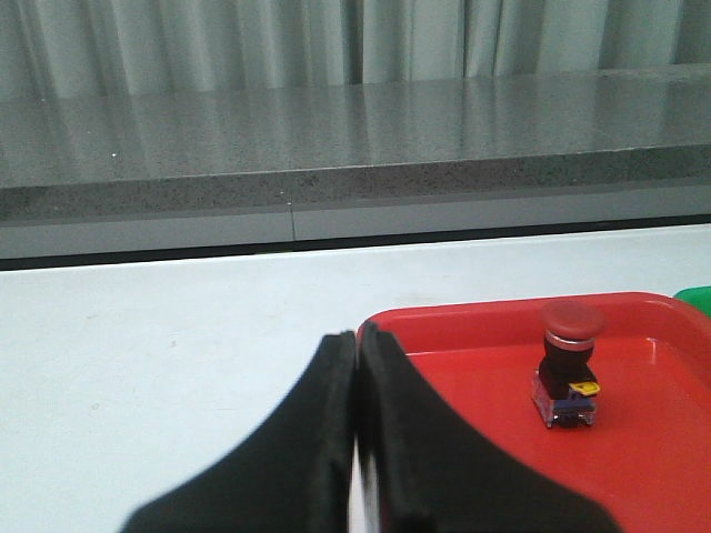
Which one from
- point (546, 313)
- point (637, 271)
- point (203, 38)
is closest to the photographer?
point (546, 313)

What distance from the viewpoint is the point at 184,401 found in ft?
1.33

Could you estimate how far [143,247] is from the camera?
2.064ft

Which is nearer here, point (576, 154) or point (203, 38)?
point (576, 154)

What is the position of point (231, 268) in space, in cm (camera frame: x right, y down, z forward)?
(-13.8, 2.9, 60.2)

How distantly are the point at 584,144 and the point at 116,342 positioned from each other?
0.53 meters

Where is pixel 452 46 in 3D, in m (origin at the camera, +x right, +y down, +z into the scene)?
(0.199, -0.405, 1.134)

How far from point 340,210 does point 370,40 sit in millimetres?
637

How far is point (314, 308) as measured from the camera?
1.694ft

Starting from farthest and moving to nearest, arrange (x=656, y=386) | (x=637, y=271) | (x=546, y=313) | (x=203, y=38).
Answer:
1. (x=203, y=38)
2. (x=637, y=271)
3. (x=656, y=386)
4. (x=546, y=313)

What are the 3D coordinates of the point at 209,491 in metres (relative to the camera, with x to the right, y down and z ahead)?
(-0.017, 0.029, 0.063)

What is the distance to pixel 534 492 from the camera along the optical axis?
2.49 inches

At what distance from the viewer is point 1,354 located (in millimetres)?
470

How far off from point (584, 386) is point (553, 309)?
5.0 cm

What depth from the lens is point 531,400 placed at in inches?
15.07

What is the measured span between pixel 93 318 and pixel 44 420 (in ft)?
0.46

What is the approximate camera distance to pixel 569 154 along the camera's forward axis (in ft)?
1.95

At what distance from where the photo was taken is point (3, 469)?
0.35 meters

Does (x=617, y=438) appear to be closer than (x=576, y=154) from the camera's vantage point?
Yes

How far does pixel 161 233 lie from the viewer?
62.2 centimetres

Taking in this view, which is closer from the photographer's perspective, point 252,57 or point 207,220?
point 207,220

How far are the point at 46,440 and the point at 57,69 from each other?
951mm

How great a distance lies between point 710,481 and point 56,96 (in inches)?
48.91
